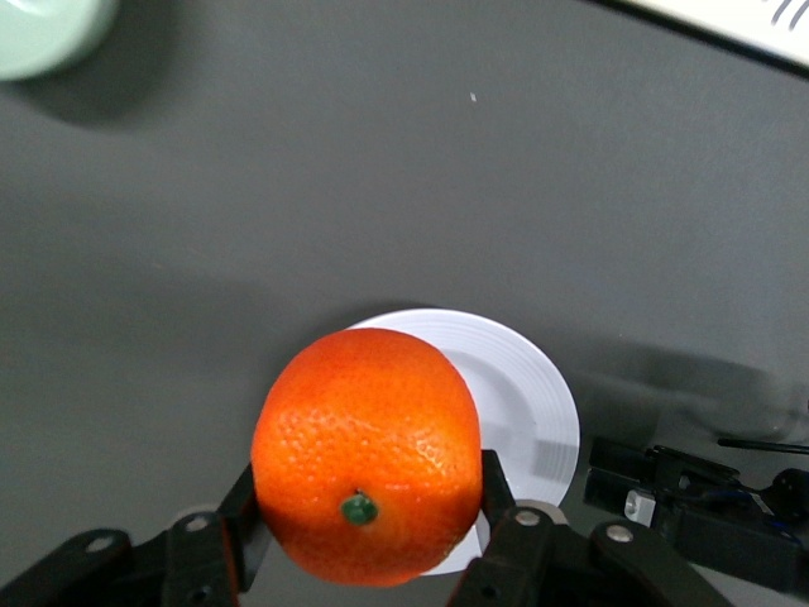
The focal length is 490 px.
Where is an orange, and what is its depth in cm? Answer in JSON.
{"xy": [367, 454], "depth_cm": 11.7}
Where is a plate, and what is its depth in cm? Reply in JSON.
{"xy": [521, 392], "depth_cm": 34.6}
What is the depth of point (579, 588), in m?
0.103
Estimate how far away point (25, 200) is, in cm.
32.0
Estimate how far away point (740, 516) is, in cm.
28.9
